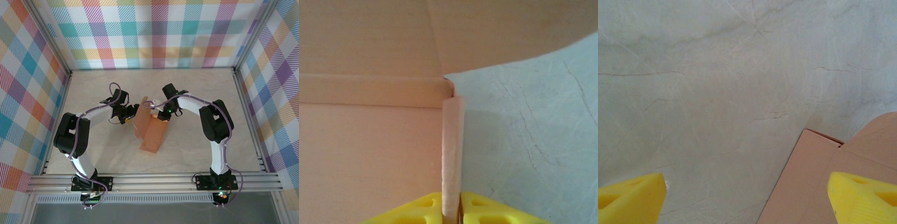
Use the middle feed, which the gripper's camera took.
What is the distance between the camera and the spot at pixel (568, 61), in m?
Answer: 0.111 m or so.
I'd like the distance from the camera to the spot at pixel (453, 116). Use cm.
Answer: Its depth is about 7.2 cm.
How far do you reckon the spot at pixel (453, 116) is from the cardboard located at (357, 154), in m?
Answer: It comes to 0.070 m.
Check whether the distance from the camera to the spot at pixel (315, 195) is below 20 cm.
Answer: yes
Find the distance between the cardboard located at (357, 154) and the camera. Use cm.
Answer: It's about 11.6 cm away.
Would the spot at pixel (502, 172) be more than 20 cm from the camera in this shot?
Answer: no
